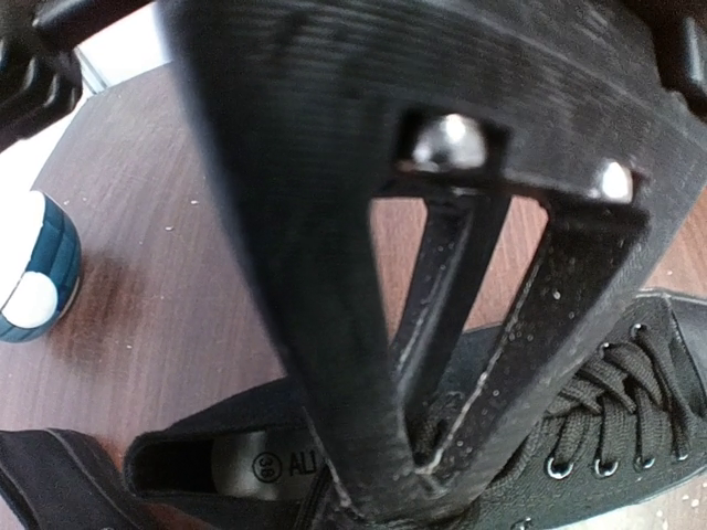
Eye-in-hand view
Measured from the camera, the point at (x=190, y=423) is four inches away.
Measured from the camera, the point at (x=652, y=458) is three inches away.
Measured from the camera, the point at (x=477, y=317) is seven inches away.
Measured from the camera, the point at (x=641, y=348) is four inches away.
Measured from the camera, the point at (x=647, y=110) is one inch away.
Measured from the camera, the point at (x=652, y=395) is four inches away.
